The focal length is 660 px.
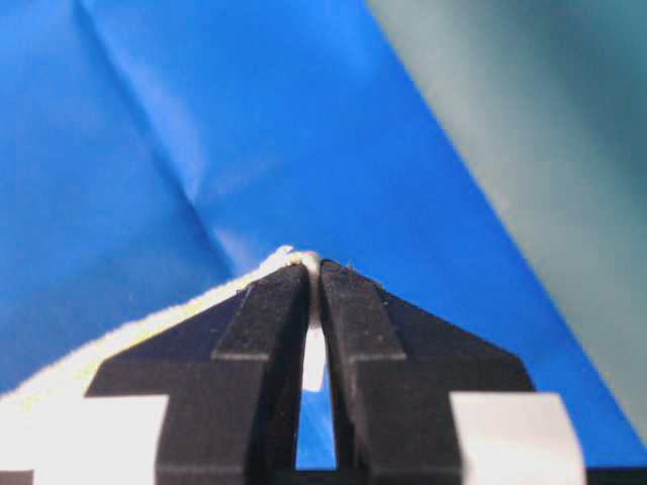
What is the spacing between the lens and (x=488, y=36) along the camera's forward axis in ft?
1.03

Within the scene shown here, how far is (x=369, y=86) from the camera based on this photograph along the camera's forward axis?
1.088 feet

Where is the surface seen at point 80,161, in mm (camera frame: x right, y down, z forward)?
(-113, -43, 311)

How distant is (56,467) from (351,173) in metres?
0.26

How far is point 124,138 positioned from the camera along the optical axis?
0.32 m

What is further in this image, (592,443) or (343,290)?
(592,443)

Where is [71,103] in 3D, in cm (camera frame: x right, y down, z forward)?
(-12.1, -7.2, 32.0)

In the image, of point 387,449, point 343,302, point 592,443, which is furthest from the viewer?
point 592,443

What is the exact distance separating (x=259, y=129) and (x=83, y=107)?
0.09 metres

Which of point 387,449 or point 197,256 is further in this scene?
point 197,256

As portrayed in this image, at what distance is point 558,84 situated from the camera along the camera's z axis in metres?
0.32

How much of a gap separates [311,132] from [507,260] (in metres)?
0.11

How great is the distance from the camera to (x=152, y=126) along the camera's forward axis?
0.32 meters

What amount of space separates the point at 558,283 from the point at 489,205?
4.9 centimetres

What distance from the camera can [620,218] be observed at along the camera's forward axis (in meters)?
0.31

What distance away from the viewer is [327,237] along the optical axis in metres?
0.31

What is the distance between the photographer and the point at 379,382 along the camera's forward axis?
0.08m

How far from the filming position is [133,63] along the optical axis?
12.93 inches

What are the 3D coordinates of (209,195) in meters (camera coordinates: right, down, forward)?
(-0.052, -0.027, 0.310)

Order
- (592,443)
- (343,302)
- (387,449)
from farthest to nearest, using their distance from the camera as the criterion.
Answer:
1. (592,443)
2. (343,302)
3. (387,449)

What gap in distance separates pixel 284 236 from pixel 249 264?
0.02 meters

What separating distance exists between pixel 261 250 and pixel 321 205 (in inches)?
1.42
